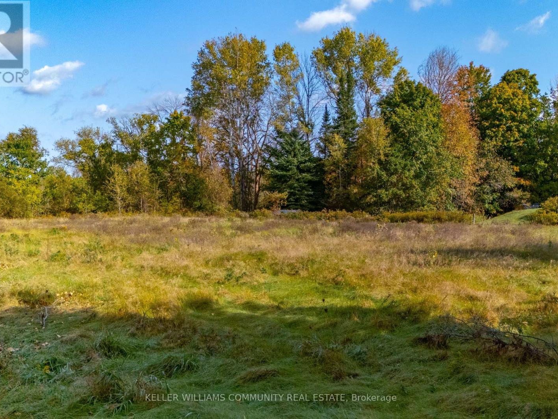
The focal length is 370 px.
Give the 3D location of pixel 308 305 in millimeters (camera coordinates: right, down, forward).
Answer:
(645, 2137, 8383)

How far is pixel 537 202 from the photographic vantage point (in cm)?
3360

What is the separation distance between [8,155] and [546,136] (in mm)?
51951

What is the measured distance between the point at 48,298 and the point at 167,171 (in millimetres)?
32412

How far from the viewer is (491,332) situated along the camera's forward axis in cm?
566

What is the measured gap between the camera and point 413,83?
106ft

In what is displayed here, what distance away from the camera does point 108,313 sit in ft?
25.4

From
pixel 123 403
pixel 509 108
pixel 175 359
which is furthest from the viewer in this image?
pixel 509 108

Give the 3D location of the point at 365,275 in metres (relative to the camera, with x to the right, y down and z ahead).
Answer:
(2.27, 1.73, 9.89)

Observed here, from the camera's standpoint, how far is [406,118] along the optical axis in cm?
3023

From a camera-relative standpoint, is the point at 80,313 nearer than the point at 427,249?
Yes

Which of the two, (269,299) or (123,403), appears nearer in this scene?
(123,403)

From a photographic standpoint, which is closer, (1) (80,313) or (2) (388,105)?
(1) (80,313)

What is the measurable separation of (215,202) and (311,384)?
34.6m

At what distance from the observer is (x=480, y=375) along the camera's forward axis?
4649 mm

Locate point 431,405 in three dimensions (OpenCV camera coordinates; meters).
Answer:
(1.64, 2.11, 4.07)

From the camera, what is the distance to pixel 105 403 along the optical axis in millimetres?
4251

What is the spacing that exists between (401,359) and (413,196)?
25.3 metres

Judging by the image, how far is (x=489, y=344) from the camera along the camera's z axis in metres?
5.40

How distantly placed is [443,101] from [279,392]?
126 ft

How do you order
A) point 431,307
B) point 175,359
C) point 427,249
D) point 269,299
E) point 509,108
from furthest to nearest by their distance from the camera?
point 509,108 > point 427,249 > point 269,299 > point 431,307 > point 175,359

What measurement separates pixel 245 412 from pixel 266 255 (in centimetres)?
883

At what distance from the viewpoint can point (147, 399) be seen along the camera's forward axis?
169 inches
